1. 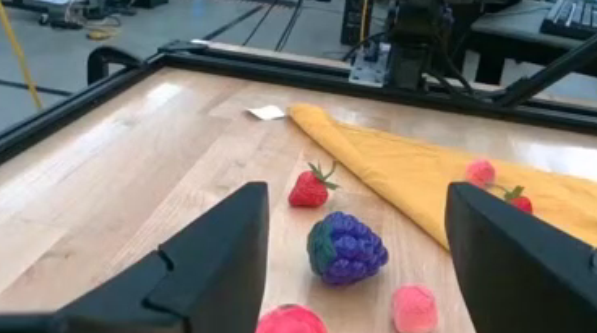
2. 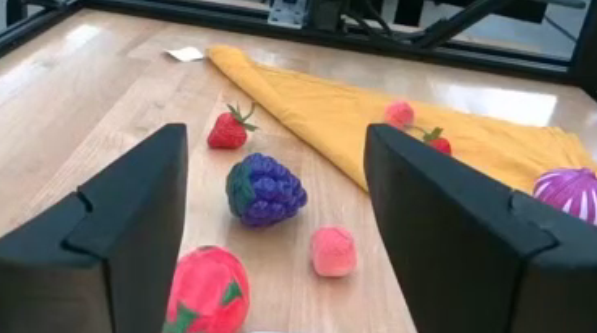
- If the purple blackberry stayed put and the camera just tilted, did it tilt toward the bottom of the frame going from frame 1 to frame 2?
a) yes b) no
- a)
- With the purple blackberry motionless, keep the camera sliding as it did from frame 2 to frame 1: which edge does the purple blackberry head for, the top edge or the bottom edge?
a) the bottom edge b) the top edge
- a)
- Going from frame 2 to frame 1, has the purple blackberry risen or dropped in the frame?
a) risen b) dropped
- b)
